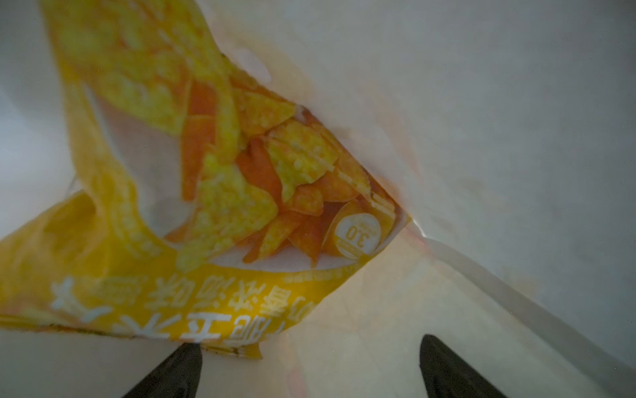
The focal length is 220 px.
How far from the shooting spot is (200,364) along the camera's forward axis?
92mm

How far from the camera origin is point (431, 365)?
0.272 ft

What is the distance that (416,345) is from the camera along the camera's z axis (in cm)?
22.3

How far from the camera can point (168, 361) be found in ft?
0.257

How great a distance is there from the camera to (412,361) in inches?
8.66

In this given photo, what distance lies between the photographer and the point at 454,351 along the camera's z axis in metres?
0.206

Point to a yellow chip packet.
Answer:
[206,172]

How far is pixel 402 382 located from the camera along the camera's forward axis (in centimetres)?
21.0
